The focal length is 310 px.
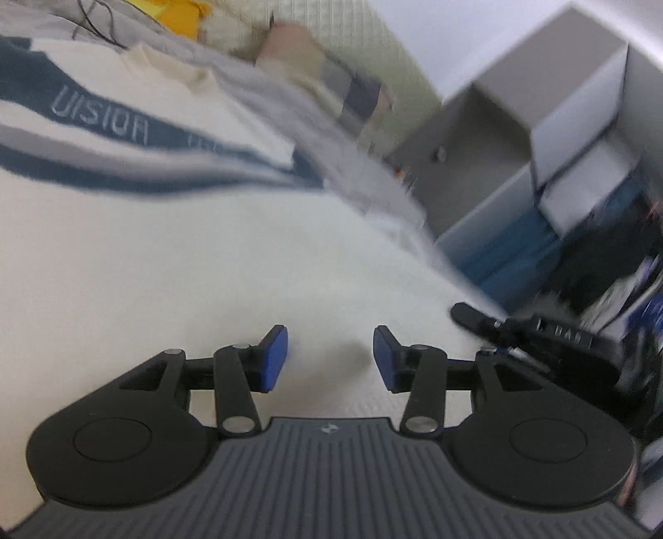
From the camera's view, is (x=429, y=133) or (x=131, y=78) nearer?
(x=131, y=78)

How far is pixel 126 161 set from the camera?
0.812 feet

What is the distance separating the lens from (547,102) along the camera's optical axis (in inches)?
44.72

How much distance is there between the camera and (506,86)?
4.208ft

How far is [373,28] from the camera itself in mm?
982

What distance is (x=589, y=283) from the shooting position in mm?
1247

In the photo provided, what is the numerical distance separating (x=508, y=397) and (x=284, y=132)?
0.70 m

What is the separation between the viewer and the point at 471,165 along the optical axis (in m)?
1.69

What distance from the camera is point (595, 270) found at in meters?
1.23

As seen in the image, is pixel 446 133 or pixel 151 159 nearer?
pixel 151 159

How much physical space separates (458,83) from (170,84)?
5.244 ft

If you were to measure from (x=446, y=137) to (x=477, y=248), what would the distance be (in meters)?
0.91

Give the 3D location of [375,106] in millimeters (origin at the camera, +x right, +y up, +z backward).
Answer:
(179, 661, -1202)

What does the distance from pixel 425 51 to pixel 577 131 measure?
107.8 centimetres

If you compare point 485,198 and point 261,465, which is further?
point 485,198

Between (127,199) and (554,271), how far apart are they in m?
1.86

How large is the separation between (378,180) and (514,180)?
1.02 metres

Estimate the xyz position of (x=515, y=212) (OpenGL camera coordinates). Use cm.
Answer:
(128.9, 35.5, -192.1)

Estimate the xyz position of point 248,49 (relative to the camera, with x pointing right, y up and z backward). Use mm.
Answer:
(-302, 750, -881)

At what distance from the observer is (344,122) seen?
3.734 ft

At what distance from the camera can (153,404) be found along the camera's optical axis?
0.201ft

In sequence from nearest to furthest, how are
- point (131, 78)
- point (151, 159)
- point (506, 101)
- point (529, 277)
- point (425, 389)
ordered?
point (425, 389) < point (151, 159) < point (131, 78) < point (506, 101) < point (529, 277)

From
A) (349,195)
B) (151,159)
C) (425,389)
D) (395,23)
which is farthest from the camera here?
(395,23)
